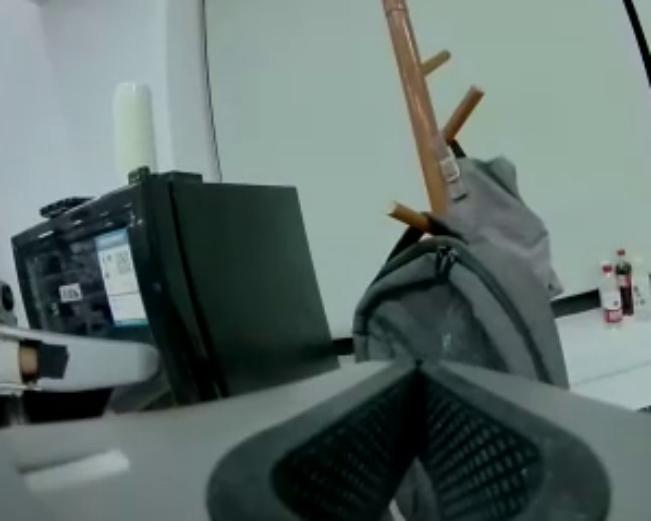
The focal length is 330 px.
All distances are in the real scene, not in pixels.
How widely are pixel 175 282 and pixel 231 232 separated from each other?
0.438 ft

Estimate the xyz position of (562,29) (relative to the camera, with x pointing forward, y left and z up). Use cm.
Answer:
(74.6, -77.5, 78.4)

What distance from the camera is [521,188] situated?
0.93 meters

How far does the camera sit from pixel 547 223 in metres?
0.93

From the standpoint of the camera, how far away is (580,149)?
827 mm

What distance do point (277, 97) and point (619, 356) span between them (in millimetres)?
1528

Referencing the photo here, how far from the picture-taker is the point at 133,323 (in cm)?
39.6

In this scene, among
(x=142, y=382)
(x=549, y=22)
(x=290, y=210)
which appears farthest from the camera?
(x=549, y=22)

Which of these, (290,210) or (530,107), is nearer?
(290,210)

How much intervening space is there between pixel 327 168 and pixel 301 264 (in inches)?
23.37

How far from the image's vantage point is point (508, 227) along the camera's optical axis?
1.066ft

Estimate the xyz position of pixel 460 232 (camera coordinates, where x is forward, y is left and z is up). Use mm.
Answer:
(320, -139, 27)

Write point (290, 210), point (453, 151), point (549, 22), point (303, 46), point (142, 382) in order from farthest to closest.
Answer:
point (303, 46), point (549, 22), point (290, 210), point (453, 151), point (142, 382)

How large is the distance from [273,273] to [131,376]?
394 millimetres

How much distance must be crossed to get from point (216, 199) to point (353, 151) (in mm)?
757

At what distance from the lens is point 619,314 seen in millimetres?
824

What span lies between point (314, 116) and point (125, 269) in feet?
3.12

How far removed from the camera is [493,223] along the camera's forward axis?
330mm

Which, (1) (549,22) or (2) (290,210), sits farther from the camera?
(1) (549,22)

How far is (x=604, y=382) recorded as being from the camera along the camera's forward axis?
0.79 metres

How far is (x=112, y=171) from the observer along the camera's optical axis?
46.2 centimetres

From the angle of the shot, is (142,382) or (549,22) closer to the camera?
(142,382)

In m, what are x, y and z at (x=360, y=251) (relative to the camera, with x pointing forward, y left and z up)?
(1.183, -0.122, 0.030)
